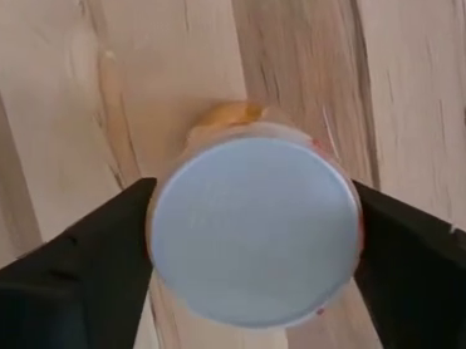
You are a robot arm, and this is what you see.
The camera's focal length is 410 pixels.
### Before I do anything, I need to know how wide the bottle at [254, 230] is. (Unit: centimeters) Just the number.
4.5

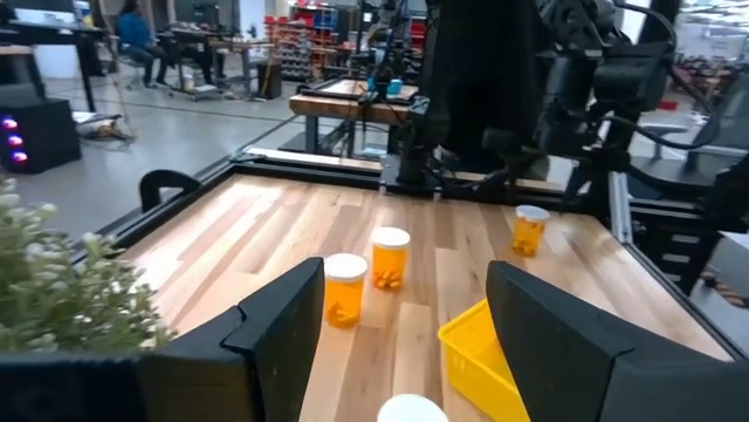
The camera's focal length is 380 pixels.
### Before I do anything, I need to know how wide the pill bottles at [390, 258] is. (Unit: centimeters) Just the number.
4.2

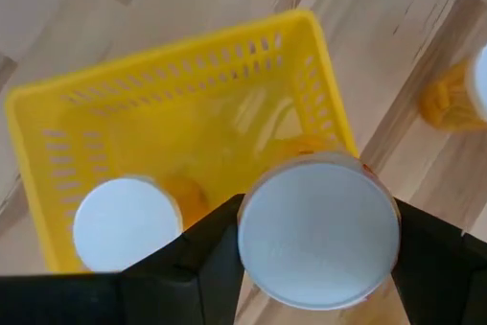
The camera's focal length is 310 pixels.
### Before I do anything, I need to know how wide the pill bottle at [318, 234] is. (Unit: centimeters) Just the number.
4.6

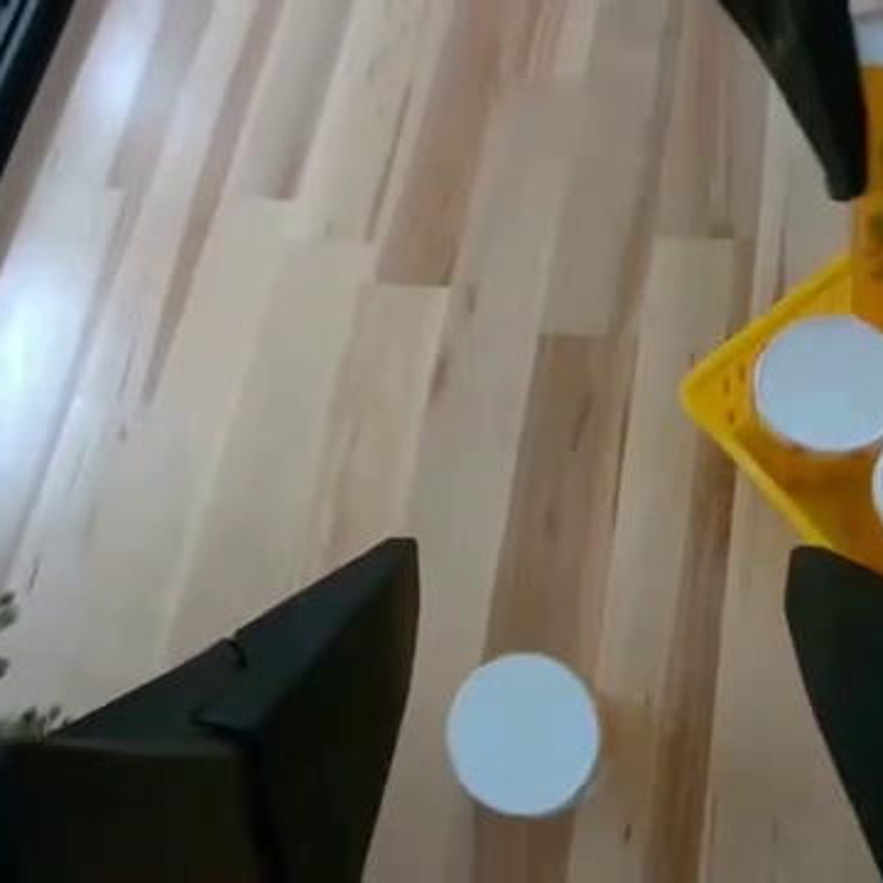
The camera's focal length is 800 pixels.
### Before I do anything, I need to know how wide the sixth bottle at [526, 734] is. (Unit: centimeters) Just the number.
4.5

